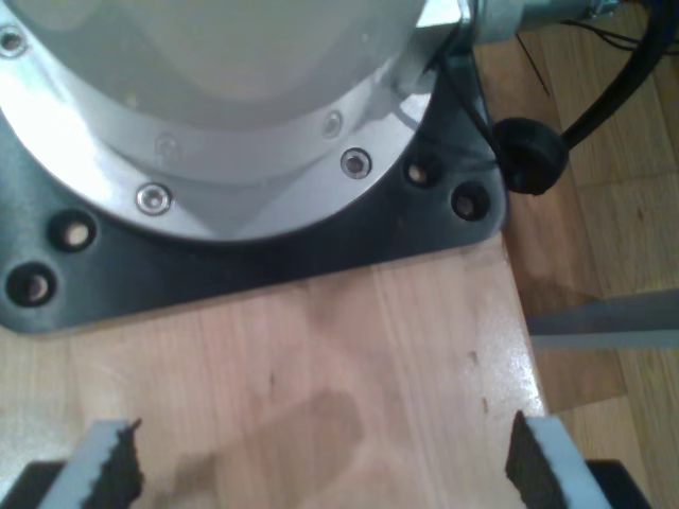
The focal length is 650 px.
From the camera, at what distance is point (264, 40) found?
7.4cm

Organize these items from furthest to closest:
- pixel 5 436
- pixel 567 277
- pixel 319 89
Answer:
pixel 567 277
pixel 5 436
pixel 319 89

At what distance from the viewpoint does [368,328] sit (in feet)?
0.62

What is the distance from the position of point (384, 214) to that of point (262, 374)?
0.187ft

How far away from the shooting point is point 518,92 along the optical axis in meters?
1.09

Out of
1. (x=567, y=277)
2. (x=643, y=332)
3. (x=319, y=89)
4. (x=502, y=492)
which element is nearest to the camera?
(x=319, y=89)

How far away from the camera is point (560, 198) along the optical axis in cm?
106.9

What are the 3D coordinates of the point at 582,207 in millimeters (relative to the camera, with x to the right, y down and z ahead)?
(399, -86, 1074)

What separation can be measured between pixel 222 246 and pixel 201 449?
5.8cm

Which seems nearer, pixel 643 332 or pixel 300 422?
pixel 300 422

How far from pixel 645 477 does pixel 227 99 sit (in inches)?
43.58

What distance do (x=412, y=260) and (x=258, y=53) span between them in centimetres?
12.6

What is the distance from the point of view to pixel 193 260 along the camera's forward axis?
0.16 metres

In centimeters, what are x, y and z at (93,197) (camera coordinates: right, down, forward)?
(-6.0, -1.5, 15.9)

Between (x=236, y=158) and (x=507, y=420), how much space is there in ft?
0.41

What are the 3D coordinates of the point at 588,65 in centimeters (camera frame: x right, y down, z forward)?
(42.3, -33.2, 111.5)

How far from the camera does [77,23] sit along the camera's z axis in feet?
0.24

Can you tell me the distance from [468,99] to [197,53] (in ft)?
0.45

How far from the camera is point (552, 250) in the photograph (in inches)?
41.66

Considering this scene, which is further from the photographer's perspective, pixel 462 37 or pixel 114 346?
pixel 114 346

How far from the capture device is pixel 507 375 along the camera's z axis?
19.5 cm

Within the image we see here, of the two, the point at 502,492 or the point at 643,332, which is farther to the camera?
the point at 643,332

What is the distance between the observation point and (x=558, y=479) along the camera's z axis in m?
0.11
